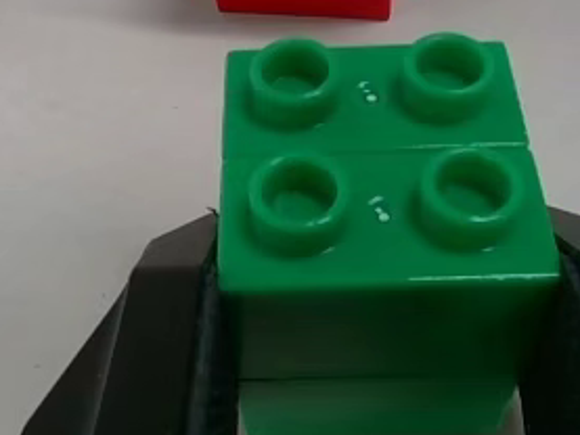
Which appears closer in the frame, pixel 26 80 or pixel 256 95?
pixel 256 95

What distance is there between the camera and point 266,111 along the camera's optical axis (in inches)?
3.43

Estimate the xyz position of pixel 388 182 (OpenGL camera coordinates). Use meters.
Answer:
(0.010, 0.003, -0.082)

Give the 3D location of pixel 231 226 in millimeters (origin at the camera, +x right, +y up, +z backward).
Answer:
(-6, -1, -80)

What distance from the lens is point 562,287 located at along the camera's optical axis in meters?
0.076

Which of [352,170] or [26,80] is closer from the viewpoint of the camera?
[352,170]

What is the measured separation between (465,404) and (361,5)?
0.241ft

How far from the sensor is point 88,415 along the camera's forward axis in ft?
0.221

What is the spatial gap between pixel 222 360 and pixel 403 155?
0.089 ft

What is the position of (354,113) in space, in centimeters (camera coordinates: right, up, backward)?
(0.7, 1.1, -8.8)

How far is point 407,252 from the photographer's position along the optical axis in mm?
76

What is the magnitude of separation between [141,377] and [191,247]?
0.78 inches

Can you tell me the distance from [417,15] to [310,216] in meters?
0.076

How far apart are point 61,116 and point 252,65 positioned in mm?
60

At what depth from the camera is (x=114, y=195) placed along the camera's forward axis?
12.9 centimetres

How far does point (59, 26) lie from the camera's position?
0.151m

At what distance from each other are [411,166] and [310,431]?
32 millimetres

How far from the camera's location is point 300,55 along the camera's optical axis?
0.304 ft

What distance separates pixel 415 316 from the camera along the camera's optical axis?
7.9cm

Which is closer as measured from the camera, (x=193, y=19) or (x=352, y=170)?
(x=352, y=170)

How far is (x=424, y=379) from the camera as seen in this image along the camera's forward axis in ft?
0.298
